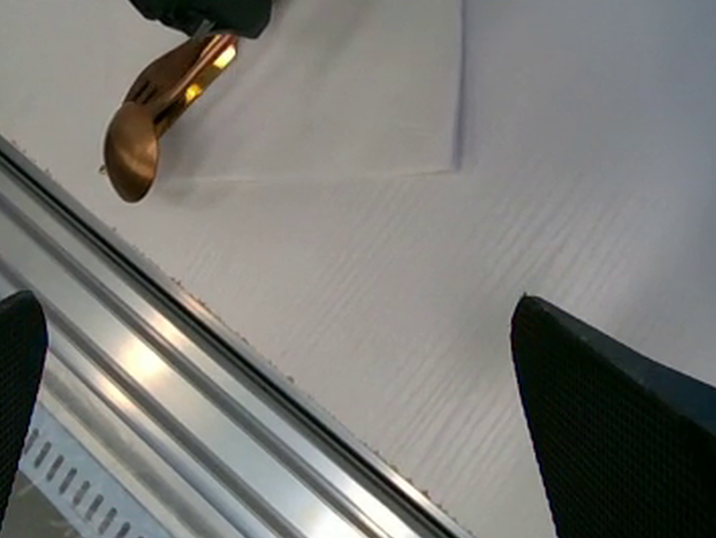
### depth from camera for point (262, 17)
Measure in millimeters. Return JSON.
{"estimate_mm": 349}

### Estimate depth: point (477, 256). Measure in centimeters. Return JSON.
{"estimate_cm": 37.6}

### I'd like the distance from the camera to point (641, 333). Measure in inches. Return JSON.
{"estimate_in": 14.0}

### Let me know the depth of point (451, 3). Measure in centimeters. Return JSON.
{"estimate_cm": 38.2}

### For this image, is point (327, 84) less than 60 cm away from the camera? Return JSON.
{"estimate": true}

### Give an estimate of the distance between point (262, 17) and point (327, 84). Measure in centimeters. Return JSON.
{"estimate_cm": 6.1}

